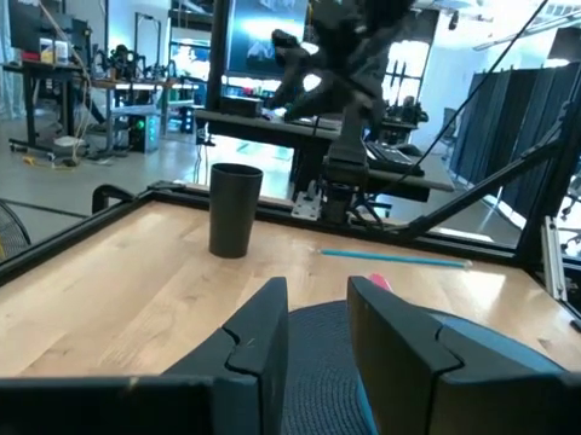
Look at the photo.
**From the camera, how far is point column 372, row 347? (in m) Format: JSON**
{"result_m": 0.086}

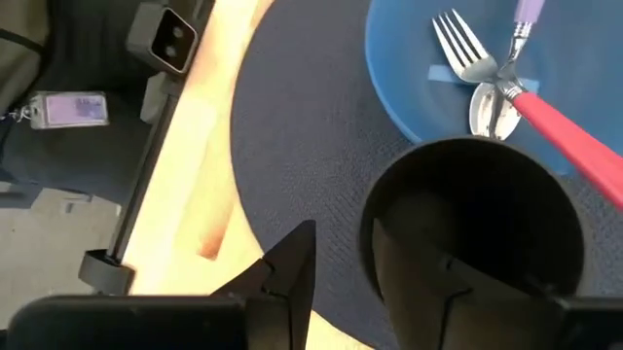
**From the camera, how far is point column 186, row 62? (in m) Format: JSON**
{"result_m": 0.291}

